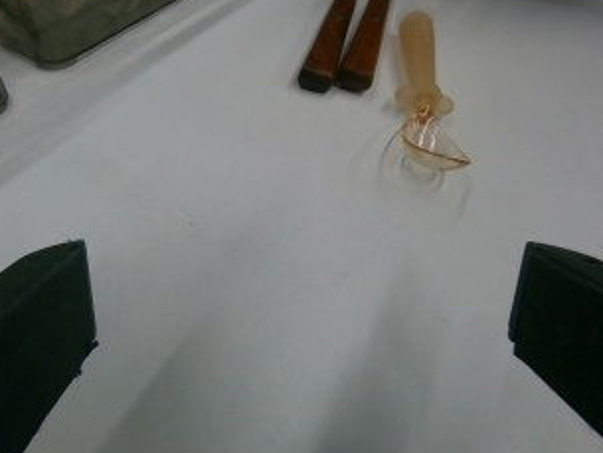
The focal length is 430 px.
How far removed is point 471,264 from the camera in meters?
0.162

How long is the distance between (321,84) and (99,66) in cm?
10.5

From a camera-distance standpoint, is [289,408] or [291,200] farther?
[291,200]

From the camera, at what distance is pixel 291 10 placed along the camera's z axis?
0.257 metres

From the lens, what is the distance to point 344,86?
0.689 feet

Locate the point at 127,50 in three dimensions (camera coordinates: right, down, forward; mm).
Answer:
(-87, -88, 207)

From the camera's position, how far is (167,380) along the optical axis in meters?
0.116

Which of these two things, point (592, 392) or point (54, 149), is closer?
point (592, 392)

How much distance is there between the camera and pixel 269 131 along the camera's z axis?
187 mm

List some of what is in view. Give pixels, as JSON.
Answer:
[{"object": "clear amber spoon", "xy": [428, 99]}]

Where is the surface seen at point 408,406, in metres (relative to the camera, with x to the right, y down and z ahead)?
(0.030, 0.051, 0.125)

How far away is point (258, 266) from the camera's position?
14.4 centimetres

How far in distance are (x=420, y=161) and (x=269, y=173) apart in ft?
0.204

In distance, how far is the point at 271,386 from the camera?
121 millimetres

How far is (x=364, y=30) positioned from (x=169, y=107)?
11.5 centimetres

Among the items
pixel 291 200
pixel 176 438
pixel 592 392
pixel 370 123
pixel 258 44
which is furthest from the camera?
pixel 258 44

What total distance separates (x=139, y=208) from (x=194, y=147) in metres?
0.038

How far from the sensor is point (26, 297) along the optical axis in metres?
0.061
